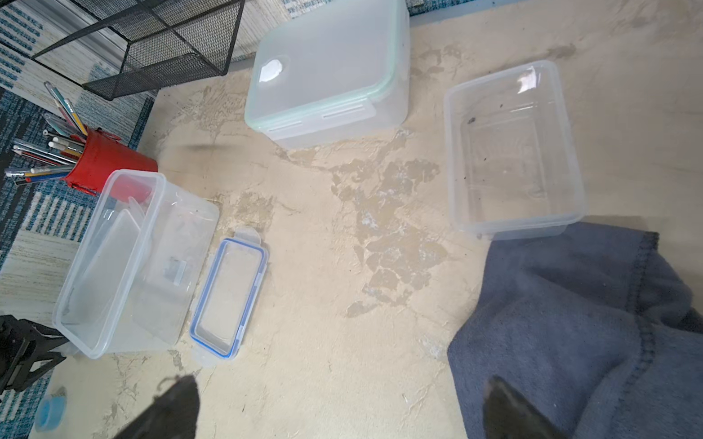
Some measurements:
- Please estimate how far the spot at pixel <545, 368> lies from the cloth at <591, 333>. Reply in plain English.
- Roughly 33 mm.
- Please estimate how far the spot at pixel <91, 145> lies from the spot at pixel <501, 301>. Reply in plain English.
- Roughly 613 mm.
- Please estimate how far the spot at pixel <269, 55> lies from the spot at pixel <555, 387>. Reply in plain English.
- Roughly 414 mm.
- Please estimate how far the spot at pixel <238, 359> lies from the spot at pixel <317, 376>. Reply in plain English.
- Roughly 114 mm.
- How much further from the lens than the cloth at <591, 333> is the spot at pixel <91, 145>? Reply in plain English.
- 307 mm.
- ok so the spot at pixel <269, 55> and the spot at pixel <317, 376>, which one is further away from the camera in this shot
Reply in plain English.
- The spot at pixel <269, 55> lies farther out.
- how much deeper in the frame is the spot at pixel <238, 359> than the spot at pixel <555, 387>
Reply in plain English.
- 183 mm, approximately.
